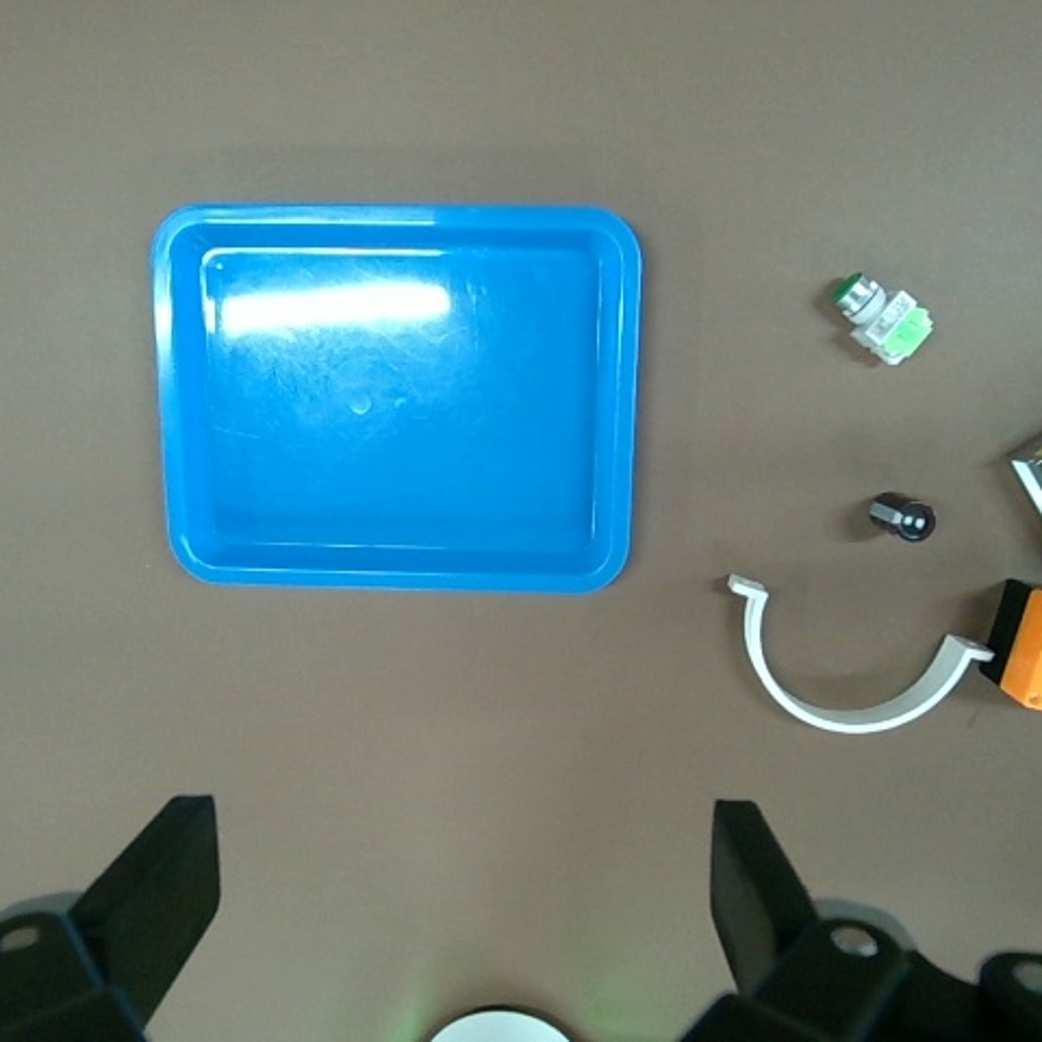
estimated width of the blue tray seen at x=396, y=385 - 0.329 meters.
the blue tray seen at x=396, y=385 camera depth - 0.606 meters.
